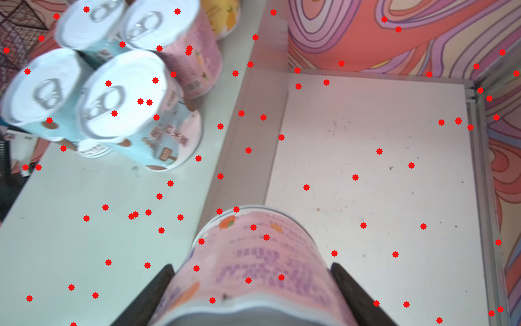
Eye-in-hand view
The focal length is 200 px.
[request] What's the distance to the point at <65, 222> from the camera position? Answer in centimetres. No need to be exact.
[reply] roughly 18 cm
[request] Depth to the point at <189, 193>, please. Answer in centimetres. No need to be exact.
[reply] roughly 17 cm
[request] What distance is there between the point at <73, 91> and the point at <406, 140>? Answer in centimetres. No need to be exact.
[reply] roughly 64 cm
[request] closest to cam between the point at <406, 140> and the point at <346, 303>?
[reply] the point at <346, 303>
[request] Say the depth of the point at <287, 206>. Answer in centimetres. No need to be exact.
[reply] roughly 51 cm
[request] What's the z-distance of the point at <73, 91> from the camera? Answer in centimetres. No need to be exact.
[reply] roughly 15 cm
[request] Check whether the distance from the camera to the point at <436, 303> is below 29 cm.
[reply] no
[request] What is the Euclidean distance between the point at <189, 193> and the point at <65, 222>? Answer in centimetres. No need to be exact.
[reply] roughly 13 cm
